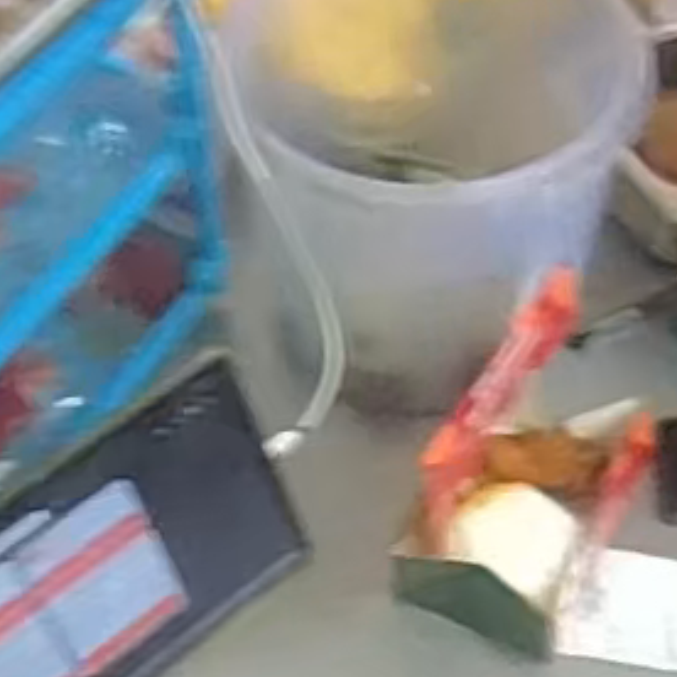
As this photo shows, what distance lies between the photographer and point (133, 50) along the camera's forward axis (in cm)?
88.4

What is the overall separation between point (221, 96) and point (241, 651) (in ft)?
1.10

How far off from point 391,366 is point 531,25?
337 millimetres

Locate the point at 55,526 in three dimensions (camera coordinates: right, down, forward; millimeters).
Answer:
(-157, 104, 765)

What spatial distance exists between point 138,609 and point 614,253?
461 millimetres

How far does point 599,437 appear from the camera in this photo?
869 mm

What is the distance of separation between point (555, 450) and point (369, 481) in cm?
12.0

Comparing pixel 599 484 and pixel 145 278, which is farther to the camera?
pixel 145 278

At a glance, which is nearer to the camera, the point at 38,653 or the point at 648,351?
the point at 38,653

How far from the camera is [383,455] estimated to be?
2.812 ft

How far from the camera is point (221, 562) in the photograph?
2.730 ft

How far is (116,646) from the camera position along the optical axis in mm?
806

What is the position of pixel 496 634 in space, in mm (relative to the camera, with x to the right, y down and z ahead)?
(97, 182, 840)

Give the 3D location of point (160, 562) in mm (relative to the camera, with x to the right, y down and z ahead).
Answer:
(-105, 132, 808)

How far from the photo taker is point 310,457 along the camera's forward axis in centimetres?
85.2

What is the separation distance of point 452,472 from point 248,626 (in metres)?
0.19

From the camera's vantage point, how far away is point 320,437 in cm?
85.2

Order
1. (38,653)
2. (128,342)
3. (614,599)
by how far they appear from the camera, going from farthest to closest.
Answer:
1. (128,342)
2. (614,599)
3. (38,653)

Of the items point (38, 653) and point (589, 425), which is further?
point (589, 425)

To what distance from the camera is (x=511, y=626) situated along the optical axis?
838 mm

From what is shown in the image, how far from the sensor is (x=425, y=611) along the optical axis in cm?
84.9

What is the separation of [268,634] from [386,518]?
10.3 cm

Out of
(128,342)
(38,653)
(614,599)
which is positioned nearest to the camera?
(38,653)
